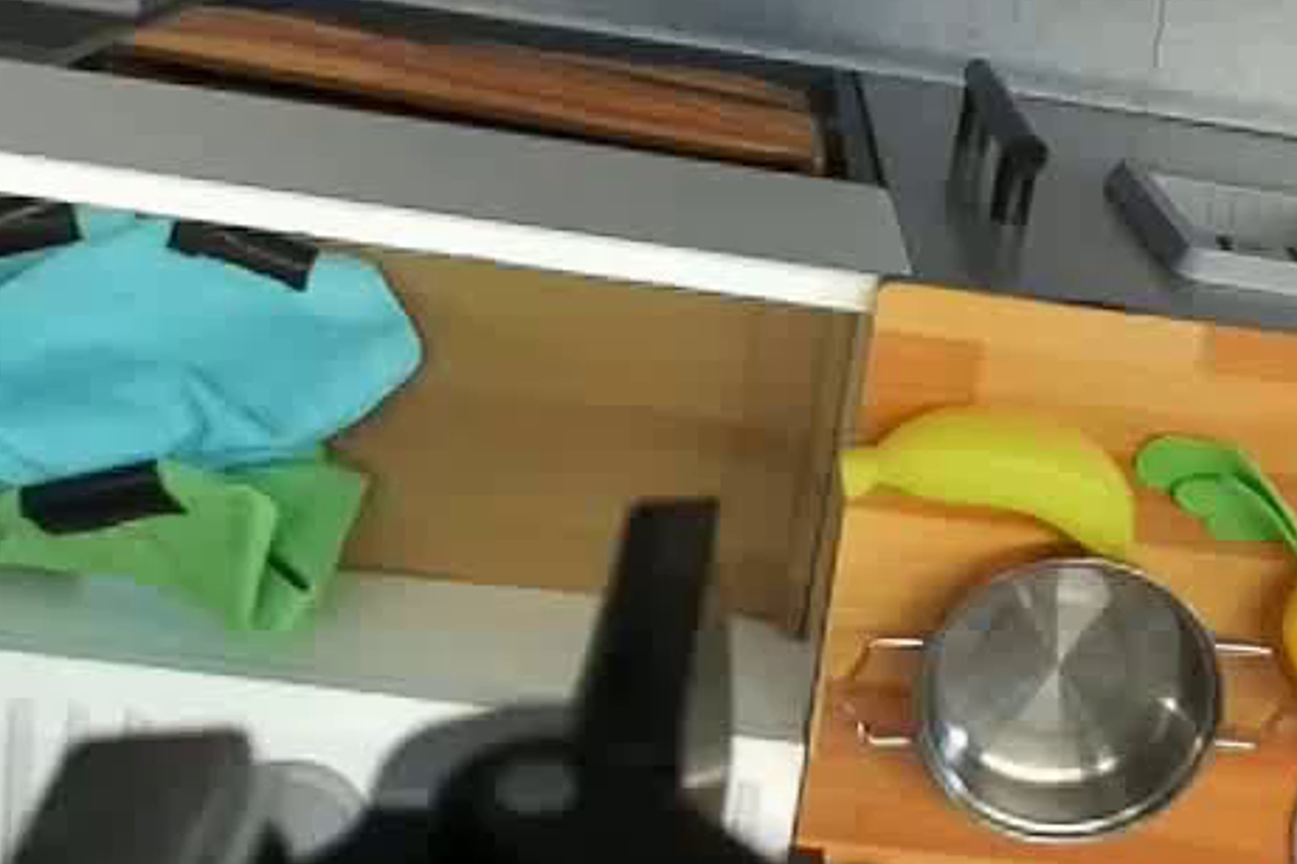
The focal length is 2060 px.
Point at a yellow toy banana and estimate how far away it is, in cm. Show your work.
Position in the image: (1002, 460)
Opposite edges: (883, 442), (1132, 500)
Apparent size = √((1132 - 883)² + (500 - 442)²) = 256 px
Real size ≈ 8.3 cm
Depth = focal length · real size / apparent size = 2060 · 8.3 / 256 = 66.8 cm
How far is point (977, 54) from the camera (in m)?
1.249
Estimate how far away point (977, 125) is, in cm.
92.4
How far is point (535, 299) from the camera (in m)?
0.764
